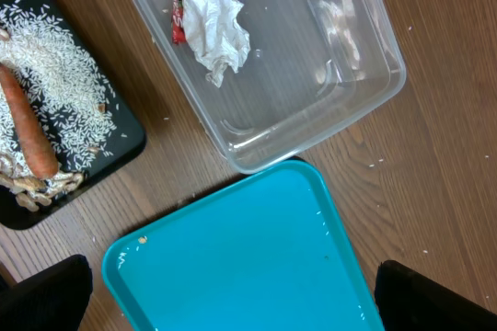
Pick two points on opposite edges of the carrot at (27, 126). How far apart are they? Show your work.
Physical span ~ 12.7 cm
Edge pixels: (3, 65), (48, 177)
Span in the image = sqrt((48 - 3)**2 + (177 - 65)**2) = 121 px
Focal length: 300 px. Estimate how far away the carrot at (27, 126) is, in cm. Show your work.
Distance = focal length * physical span / span in the image = 300 * 12.7 / 121 = 31.5 cm
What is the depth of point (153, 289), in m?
0.388
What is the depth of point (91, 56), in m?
0.322
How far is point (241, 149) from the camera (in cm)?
37.0
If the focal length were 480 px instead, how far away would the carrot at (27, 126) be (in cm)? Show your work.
Distance = focal length * physical span / span in the image = 480 * 12.7 / 121 = 50.4 cm
